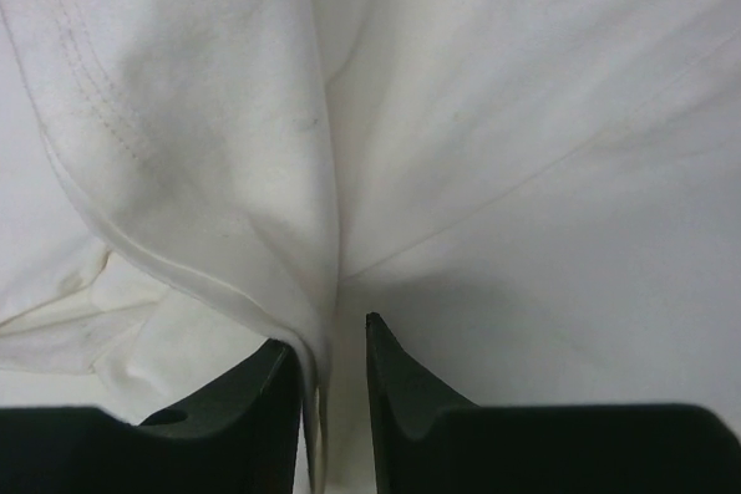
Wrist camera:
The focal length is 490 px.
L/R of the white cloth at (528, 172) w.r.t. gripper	Right
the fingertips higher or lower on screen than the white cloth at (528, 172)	Lower
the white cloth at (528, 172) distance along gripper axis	1.0 in
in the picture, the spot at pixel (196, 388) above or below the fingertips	Below
